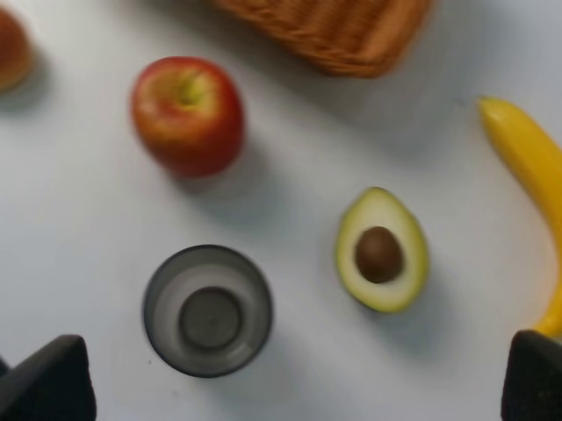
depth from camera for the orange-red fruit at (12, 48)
approx. 0.371m
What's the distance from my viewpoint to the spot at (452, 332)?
approx. 0.410m
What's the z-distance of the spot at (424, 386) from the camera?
approx. 0.397m
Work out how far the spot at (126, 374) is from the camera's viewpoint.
approx. 0.366m
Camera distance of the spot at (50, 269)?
approx. 0.372m
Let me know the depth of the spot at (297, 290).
approx. 0.397m
